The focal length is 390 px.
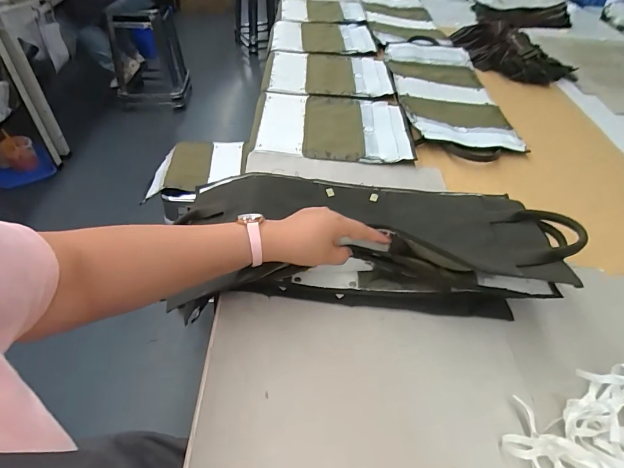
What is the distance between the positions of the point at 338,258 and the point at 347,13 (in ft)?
3.812

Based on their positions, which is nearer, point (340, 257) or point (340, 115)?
point (340, 257)

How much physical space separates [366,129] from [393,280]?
40.6cm

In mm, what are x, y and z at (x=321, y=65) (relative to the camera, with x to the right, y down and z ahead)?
(25, -450, 1037)

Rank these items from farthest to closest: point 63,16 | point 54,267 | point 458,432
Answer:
point 63,16 > point 458,432 > point 54,267

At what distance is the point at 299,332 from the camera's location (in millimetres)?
474

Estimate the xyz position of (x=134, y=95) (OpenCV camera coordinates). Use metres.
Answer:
(-1.028, -0.805, 2.251)

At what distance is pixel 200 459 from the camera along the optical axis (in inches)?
14.40

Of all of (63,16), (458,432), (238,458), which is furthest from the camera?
(63,16)

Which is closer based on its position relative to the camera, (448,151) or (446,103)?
(448,151)

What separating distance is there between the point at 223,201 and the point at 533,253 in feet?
1.426

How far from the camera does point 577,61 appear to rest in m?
1.231

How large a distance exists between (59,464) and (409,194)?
553 millimetres

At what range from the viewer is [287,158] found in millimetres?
701

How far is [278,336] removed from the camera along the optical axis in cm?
46.6

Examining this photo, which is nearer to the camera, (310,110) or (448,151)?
(448,151)

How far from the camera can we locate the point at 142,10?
2039 millimetres

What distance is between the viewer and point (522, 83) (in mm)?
1061

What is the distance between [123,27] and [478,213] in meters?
2.313

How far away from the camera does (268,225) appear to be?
430mm

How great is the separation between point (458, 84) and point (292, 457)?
98.3 centimetres

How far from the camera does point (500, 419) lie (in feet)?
1.385

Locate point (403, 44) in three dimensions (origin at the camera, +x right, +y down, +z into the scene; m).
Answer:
(0.268, -0.554, 1.136)
